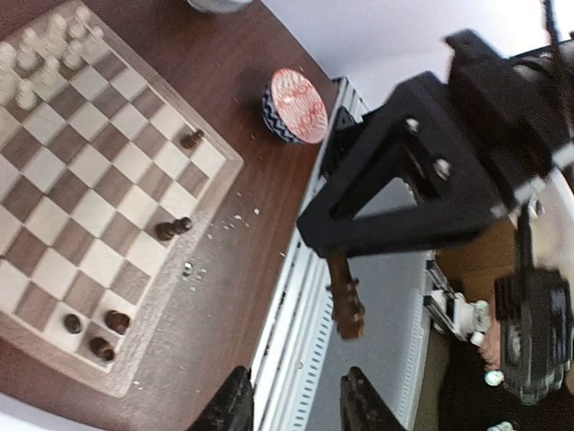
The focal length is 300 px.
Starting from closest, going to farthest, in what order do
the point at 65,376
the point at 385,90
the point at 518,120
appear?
the point at 518,120 → the point at 65,376 → the point at 385,90

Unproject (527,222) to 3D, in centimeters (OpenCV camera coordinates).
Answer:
(10.1, -0.1, 10.5)

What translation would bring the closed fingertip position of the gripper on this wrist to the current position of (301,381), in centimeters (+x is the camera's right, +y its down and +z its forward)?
(0.8, 16.5, 29.0)

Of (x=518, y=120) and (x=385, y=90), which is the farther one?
(x=385, y=90)

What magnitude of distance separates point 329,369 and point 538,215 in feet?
1.315

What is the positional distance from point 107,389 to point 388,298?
1.785 ft

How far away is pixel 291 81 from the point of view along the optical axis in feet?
1.382

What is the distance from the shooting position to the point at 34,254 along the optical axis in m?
0.171

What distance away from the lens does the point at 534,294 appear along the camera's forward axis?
0.090 m

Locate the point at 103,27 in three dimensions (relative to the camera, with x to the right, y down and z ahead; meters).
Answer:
(-0.204, -0.209, 0.229)

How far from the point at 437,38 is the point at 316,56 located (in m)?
0.276

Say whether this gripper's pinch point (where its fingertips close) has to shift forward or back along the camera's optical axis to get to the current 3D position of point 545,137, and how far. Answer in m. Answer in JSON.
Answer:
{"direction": "back", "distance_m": 0.022}

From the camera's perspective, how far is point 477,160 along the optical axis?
0.093 metres

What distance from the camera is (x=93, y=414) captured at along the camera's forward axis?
0.630ft

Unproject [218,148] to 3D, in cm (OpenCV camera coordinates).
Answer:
(-8.7, -8.5, 32.6)

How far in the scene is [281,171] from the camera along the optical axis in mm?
434

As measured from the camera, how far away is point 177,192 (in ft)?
0.916

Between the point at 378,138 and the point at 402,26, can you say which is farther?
the point at 402,26

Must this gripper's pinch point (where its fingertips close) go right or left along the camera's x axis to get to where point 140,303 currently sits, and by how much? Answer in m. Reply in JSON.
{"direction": "left", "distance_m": 0.136}

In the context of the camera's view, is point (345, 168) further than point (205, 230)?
No

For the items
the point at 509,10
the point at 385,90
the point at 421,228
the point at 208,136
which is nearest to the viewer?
the point at 421,228

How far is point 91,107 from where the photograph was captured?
220mm

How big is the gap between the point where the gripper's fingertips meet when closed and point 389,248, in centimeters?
7.3

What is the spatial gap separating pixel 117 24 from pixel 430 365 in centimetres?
101.1

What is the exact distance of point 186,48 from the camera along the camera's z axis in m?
0.339

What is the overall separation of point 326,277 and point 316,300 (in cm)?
4.3

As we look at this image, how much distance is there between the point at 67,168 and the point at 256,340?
27.9cm
